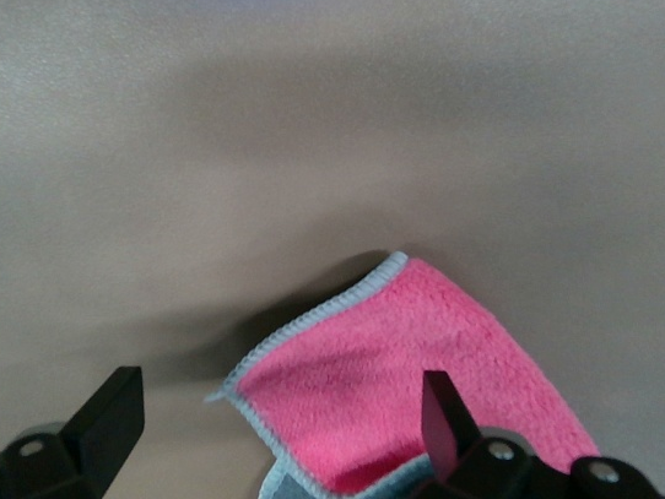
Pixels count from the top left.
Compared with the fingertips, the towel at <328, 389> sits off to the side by 14 mm to the right.
